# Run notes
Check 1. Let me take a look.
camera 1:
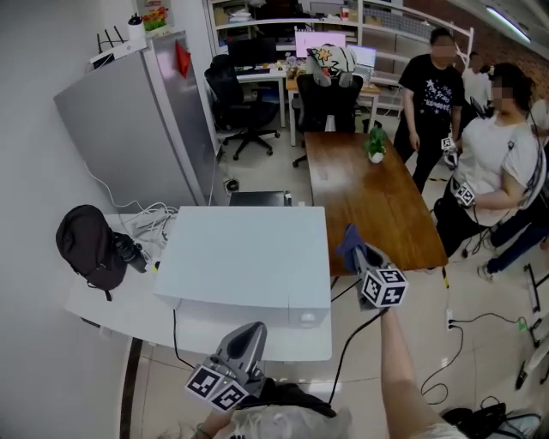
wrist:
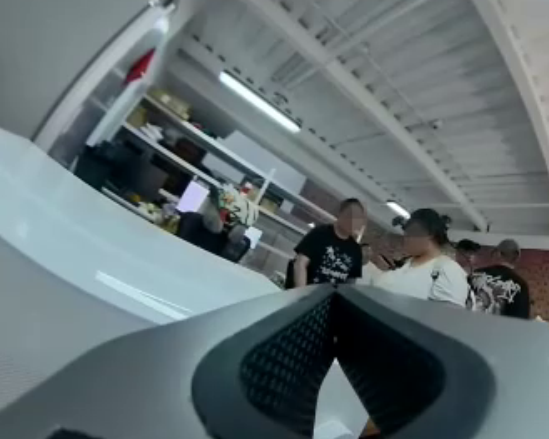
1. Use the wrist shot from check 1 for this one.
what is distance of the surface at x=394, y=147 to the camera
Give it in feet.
approximately 10.2 ft
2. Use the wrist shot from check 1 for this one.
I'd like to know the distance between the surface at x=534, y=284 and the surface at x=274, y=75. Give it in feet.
approximately 16.3 ft
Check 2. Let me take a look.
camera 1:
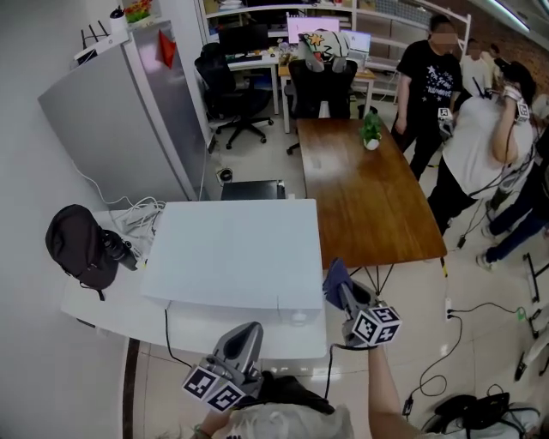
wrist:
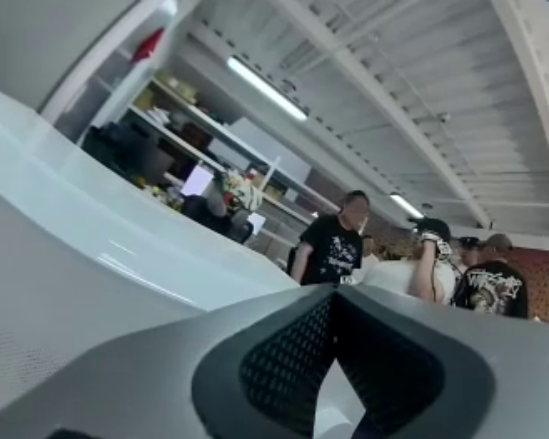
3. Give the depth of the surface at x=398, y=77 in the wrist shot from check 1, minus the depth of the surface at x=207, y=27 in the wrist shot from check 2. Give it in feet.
-3.1 ft
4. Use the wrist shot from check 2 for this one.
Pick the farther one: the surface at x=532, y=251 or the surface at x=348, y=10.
the surface at x=532, y=251
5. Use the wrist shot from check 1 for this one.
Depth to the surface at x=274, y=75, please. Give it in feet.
approximately 9.6 ft
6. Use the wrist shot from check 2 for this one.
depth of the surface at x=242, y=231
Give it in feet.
approximately 6.0 ft
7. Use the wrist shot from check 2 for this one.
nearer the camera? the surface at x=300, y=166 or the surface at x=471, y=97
the surface at x=471, y=97
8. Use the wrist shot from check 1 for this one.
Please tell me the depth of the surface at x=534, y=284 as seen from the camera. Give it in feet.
approximately 8.6 ft
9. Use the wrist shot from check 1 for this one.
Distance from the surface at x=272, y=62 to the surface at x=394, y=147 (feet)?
approximately 6.6 ft
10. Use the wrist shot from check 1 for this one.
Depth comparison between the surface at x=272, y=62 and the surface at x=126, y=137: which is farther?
the surface at x=126, y=137
